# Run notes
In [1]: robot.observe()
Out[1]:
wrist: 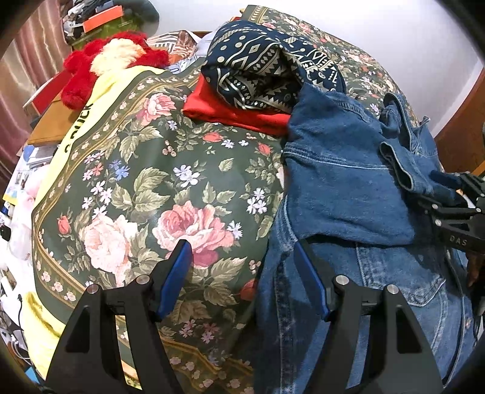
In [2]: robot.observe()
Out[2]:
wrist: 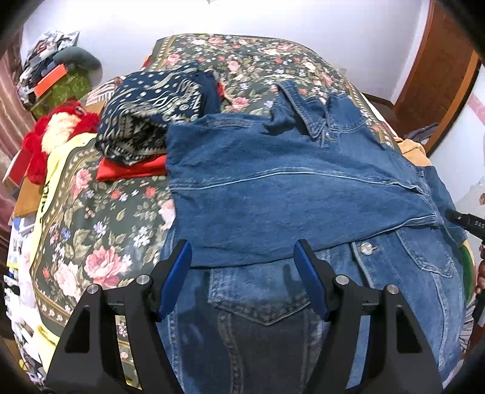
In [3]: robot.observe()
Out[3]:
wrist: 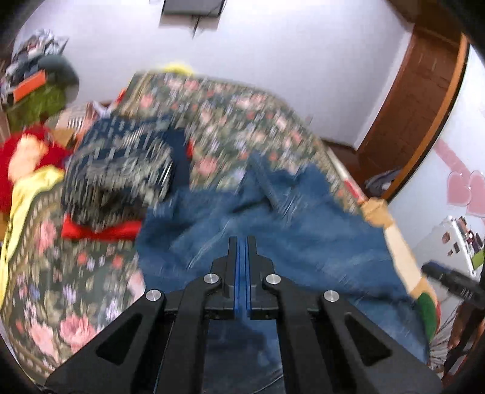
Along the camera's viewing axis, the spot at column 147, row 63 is 96 cm out.
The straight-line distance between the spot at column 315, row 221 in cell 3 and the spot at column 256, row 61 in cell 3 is 136 cm.
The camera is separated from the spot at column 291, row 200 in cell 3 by 31 cm.
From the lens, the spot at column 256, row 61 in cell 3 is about 115 cm away.
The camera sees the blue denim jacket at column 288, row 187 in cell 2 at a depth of 21 cm.
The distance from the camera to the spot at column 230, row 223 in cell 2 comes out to 19 cm.
